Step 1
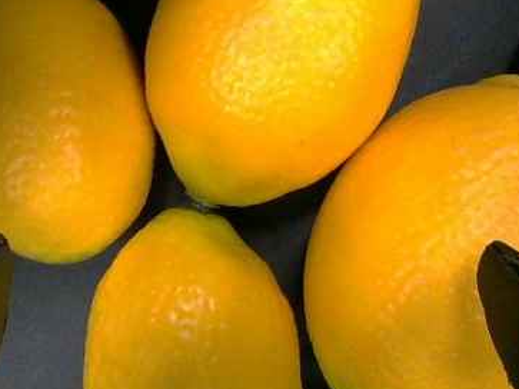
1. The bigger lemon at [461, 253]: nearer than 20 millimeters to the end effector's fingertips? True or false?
false
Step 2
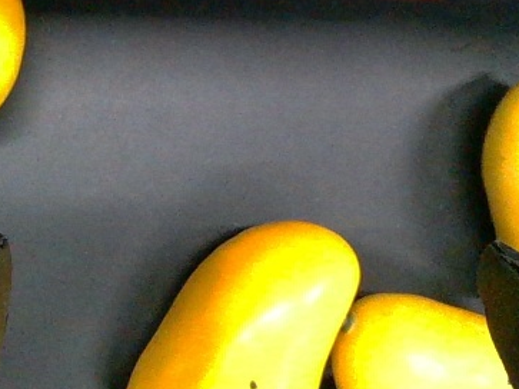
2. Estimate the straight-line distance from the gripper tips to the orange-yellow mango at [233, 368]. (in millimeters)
93 millimeters
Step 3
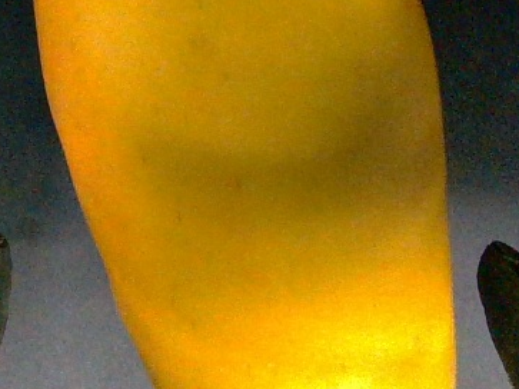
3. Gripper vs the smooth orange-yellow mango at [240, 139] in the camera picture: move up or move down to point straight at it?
up
